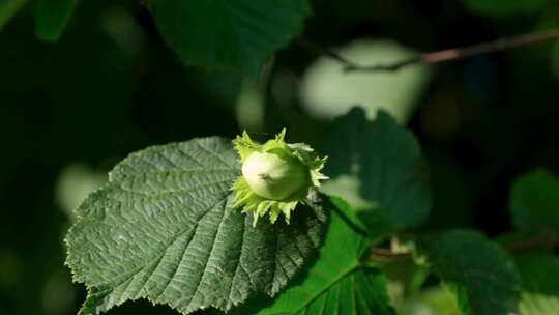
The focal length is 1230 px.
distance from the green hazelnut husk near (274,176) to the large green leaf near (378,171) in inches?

4.3 inches

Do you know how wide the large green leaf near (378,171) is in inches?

1.8 inches

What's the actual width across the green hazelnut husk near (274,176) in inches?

1.1 inches

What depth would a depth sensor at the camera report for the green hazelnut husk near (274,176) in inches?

13.6 inches

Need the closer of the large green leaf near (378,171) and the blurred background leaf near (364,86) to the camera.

the large green leaf

